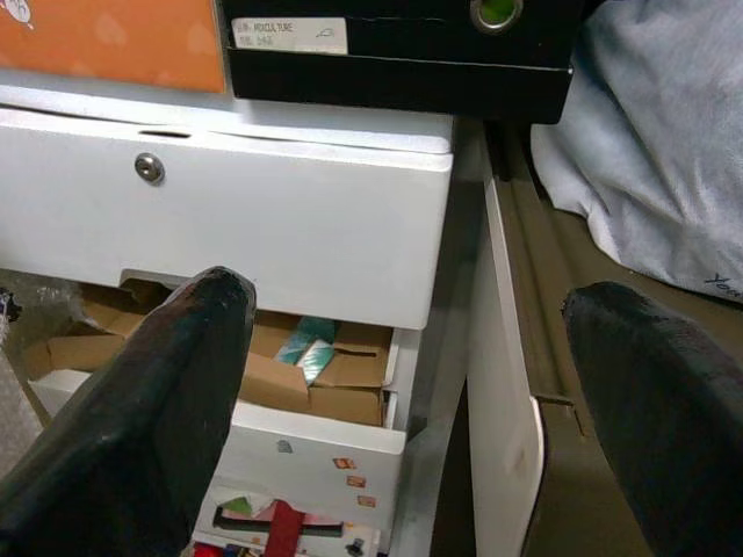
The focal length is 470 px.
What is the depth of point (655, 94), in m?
0.269
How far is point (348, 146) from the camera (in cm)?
29.7
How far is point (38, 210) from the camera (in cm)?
36.0
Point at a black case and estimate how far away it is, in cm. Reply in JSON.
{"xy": [419, 55], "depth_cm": 25.7}
